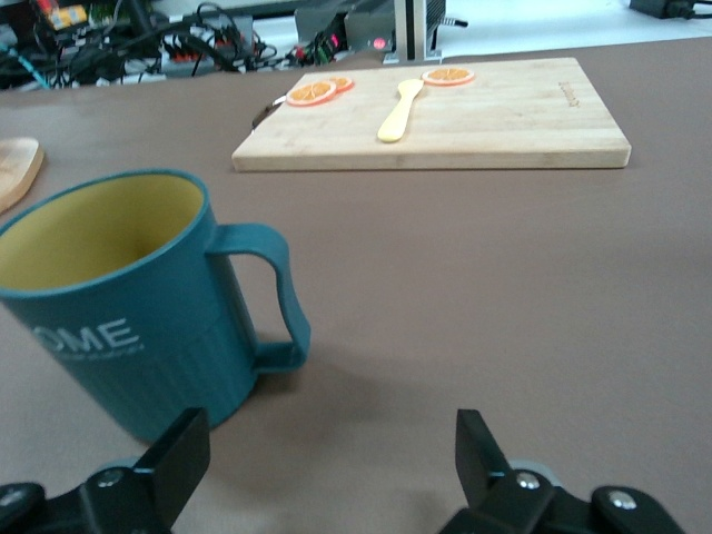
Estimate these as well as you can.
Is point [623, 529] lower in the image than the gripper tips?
yes
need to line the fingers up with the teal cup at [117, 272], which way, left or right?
left
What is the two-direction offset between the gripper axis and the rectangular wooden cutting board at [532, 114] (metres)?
right by 0.165 / up by 0.184
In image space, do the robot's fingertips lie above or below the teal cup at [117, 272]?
below
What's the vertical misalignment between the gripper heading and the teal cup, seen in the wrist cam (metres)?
up by 0.064
